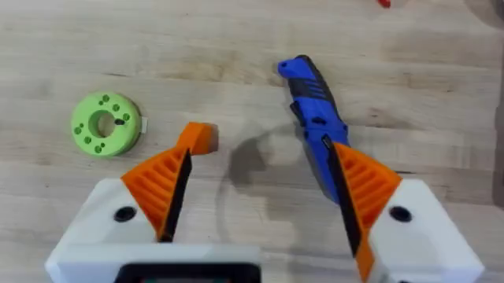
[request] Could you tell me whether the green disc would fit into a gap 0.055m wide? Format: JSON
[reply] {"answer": false}
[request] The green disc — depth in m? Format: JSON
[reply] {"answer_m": 0.403}
